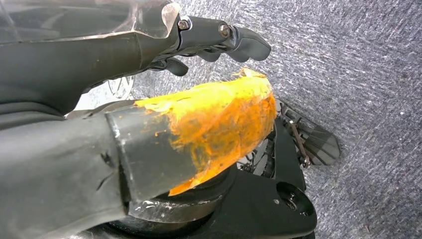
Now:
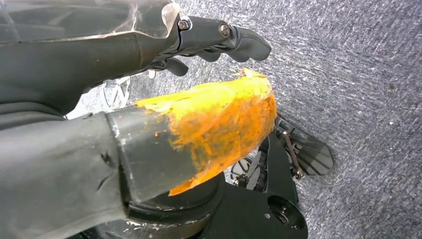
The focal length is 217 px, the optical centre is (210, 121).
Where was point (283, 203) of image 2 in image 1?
[292, 190]
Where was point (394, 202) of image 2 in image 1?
[401, 193]
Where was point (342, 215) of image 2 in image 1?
[347, 205]
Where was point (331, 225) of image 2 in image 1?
[335, 215]
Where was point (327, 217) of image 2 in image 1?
[331, 207]
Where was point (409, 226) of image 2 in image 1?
[415, 217]
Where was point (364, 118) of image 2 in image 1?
[373, 108]
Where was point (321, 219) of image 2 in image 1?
[325, 208]
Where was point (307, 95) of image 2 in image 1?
[315, 84]
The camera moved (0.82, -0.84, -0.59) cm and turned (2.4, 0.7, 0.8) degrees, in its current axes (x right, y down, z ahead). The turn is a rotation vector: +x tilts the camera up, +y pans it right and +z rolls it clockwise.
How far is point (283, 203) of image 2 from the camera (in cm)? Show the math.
Same point in image 1: (292, 190)
Lens distortion: small
Corrected for the turn = (292, 190) rotated by (-2.4, -0.7, -0.8) degrees = (291, 199)
Disparity in x = 291 - 283 = 8 px, too small to triangulate
Estimated depth ≈ 27.2 cm
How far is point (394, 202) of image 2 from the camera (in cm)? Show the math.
Same point in image 1: (401, 193)
Lens distortion: small
Corrected for the turn = (401, 193) rotated by (-2.4, -0.7, -0.8) degrees = (400, 200)
Disparity in x = 400 - 394 = 6 px, too small to triangulate
Estimated depth ≈ 49.3 cm
